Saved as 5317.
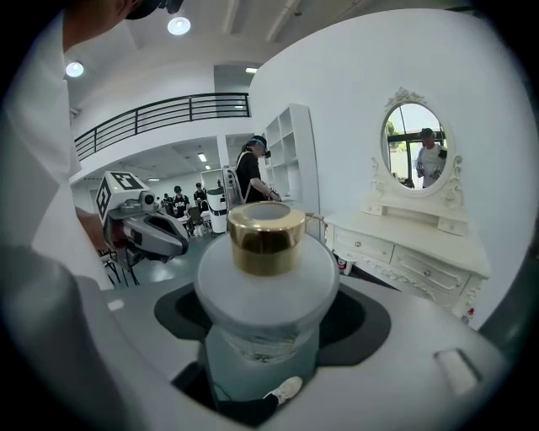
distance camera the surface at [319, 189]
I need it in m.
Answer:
The distance between the lens and the surface at [319, 189] is 1.61 m.
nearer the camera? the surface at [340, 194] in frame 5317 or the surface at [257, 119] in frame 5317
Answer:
For the surface at [340, 194] in frame 5317 versus the surface at [257, 119] in frame 5317, closer to the camera is the surface at [340, 194] in frame 5317.
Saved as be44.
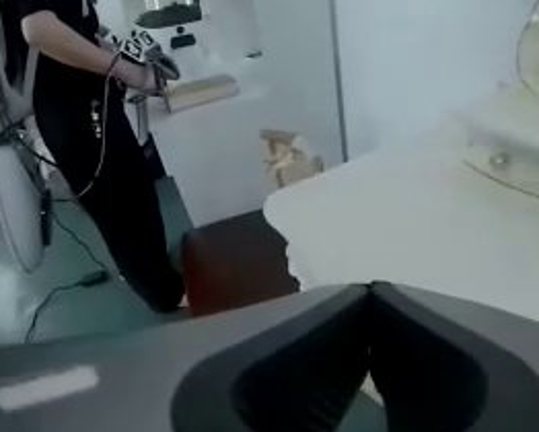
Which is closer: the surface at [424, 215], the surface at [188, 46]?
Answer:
Of the surface at [424, 215] and the surface at [188, 46], nearest the camera position is the surface at [424, 215].
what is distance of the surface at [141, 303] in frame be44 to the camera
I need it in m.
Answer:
Seen from the camera, the surface at [141, 303] in frame be44 lies at a depth of 1.51 m.
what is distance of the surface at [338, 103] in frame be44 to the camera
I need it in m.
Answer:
The surface at [338, 103] in frame be44 appears at a camera distance of 1.10 m.
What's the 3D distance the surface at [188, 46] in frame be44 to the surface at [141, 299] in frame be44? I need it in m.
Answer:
The Euclidean distance from the surface at [188, 46] in frame be44 to the surface at [141, 299] in frame be44 measures 1.53 m.
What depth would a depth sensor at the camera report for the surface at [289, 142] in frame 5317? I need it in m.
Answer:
The estimated depth of the surface at [289, 142] in frame 5317 from the camera is 1.62 m.
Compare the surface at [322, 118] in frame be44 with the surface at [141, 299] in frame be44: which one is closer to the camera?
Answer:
For the surface at [322, 118] in frame be44 versus the surface at [141, 299] in frame be44, closer to the camera is the surface at [322, 118] in frame be44.
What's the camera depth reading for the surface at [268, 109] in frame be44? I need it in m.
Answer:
The camera sees the surface at [268, 109] in frame be44 at a depth of 1.02 m.
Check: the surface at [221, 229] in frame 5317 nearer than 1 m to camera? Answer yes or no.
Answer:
No.
